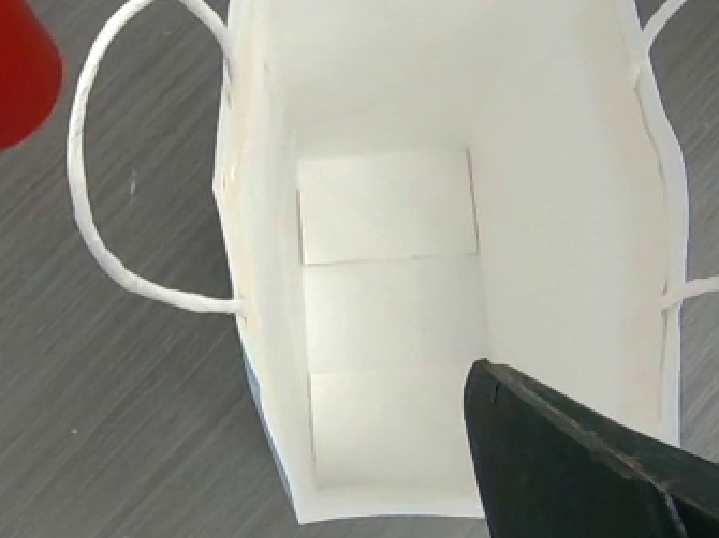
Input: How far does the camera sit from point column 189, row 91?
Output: 55.6 cm
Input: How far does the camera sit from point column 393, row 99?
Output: 45.1 cm
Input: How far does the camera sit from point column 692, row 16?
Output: 57.8 cm
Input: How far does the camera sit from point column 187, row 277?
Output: 52.9 cm
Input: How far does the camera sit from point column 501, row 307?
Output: 51.8 cm
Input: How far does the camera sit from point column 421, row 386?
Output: 52.0 cm
